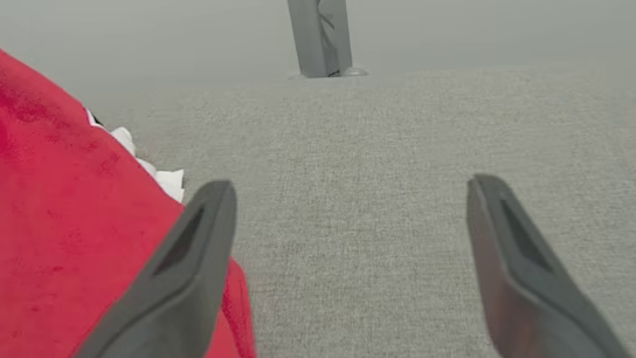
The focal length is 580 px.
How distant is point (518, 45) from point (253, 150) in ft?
1.510

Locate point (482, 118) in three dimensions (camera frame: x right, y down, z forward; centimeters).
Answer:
(9.9, -3.7, 34.2)

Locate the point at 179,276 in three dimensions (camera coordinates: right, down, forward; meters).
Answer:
(-0.019, 0.014, 0.083)

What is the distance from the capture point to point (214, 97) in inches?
16.83

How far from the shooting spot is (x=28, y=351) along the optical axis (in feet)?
0.623

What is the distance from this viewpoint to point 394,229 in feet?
0.862

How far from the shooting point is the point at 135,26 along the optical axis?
0.713 meters

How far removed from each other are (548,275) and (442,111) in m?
0.285

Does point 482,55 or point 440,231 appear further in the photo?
point 482,55

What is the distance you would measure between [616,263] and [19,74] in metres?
0.266

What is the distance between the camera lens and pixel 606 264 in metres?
0.230

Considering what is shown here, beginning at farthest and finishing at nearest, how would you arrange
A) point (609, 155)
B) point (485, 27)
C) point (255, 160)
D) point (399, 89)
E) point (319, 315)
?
point (485, 27)
point (399, 89)
point (255, 160)
point (609, 155)
point (319, 315)

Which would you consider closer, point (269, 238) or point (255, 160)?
point (269, 238)

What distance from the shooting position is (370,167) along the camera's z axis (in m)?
0.307

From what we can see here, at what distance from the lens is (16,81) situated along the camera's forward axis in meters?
0.254

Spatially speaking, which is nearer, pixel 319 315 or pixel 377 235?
pixel 319 315

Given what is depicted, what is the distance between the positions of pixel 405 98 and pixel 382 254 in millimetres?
159

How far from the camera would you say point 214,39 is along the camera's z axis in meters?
0.711

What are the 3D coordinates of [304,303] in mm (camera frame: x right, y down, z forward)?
(-5, 49, 234)

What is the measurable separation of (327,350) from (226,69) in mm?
566

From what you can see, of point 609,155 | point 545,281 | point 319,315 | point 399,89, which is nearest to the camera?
point 545,281

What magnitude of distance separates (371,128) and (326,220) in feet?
0.302

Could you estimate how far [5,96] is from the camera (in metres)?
0.256
